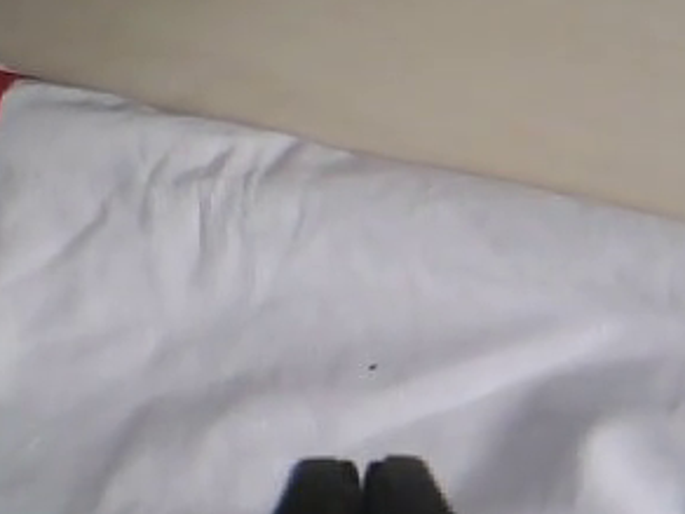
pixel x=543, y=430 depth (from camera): 31.9 centimeters
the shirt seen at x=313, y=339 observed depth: 34.5 centimeters
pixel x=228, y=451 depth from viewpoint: 34.2 centimeters
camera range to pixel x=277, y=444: 33.8 centimeters
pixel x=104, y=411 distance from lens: 35.8 centimeters
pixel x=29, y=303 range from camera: 37.3 centimeters
